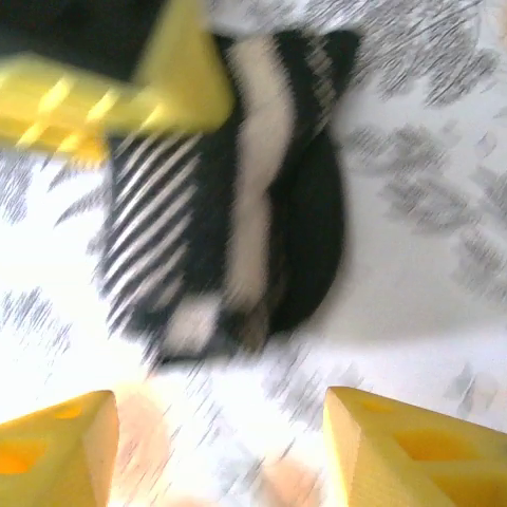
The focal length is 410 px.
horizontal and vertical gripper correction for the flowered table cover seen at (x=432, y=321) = right 0.061 m; up 0.004 m
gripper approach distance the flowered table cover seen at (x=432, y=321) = 0.028 m
